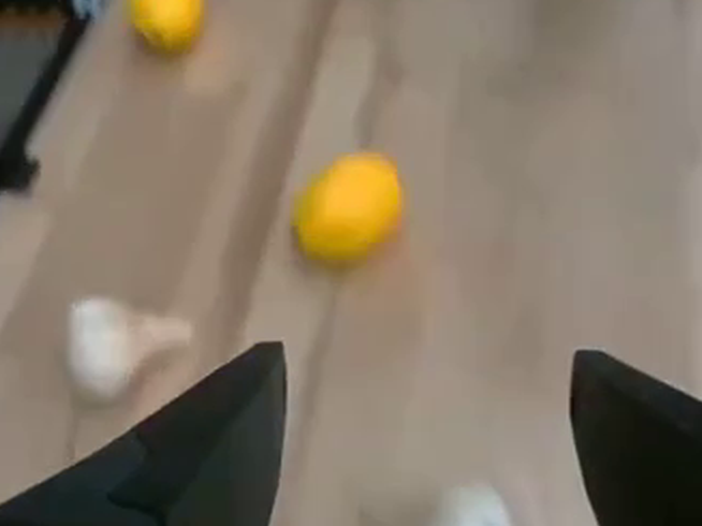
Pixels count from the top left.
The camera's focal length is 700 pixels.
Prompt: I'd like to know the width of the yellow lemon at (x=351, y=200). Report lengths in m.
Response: 0.066 m.

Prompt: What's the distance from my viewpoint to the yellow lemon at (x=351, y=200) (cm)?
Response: 36.3 cm.

